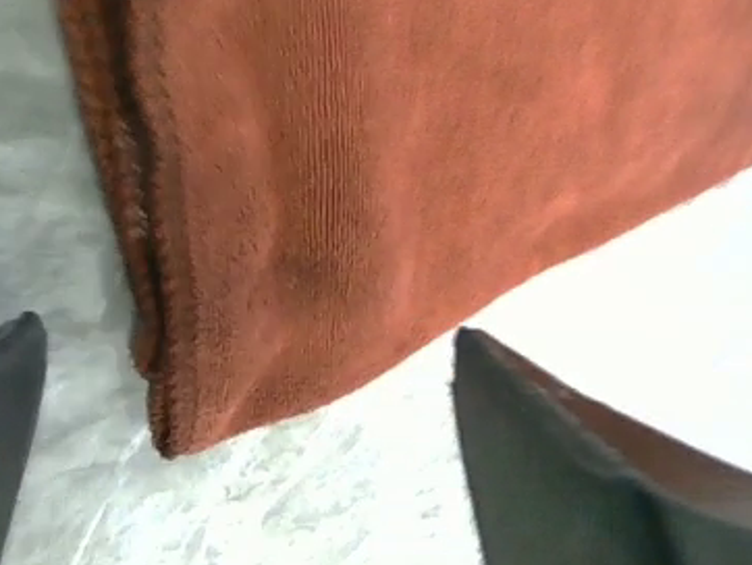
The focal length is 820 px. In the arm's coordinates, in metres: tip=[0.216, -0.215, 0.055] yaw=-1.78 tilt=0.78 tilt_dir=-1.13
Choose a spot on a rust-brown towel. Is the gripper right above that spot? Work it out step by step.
Rust-brown towel: at (420, 11)
Where the gripper would land: (165, 282)
Error right in the picture ≈ 0.070 m
Error up in the picture ≈ 0.049 m
Picture right, in the arm's axes = (cos(yaw), sin(yaw)) = (cos(-1.78), sin(-1.78)) = (-0.208, -0.978)
Picture up, in the arm's axes = (-sin(yaw), cos(yaw)) = (0.978, -0.208)
Move = error right × picture right + error up × picture up = 0.070 × (-0.208, -0.978) + 0.049 × (0.978, -0.208) = (0.033, -0.079) m
Target = tip + move = (0.216, -0.215) + (0.033, -0.079) = (0.249, -0.294) m
Length of the move = √(0.033² + (-0.079)²) = 0.086 m
Lined up (within 0.02 m)? 0.086 ≥ 0.02, so no
